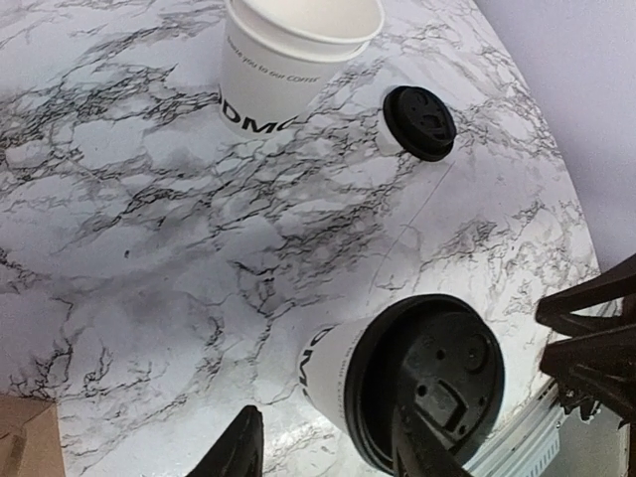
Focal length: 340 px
From the viewpoint, the surface at column 287, row 246 is farther than the surface at column 248, row 53 by approximately 3.4 inches.
distance from the surface at column 216, row 54 to the surface at column 248, row 53 is roughly 5.1 inches
The z-distance from the camera to the surface at column 320, row 115 is 11.1 inches.
